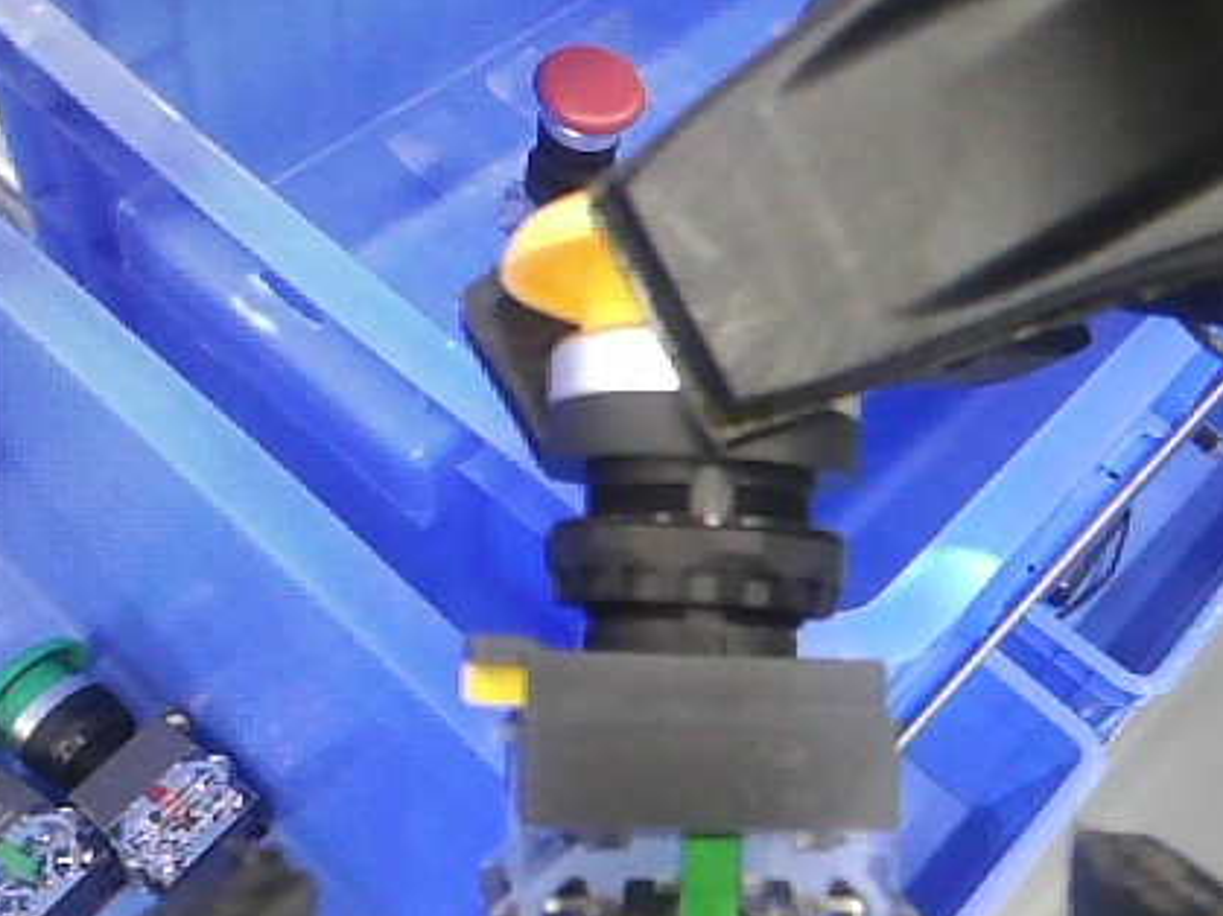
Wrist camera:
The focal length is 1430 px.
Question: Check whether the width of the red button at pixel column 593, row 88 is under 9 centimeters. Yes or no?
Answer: Yes

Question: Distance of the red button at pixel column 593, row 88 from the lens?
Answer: Close to 501 millimeters.

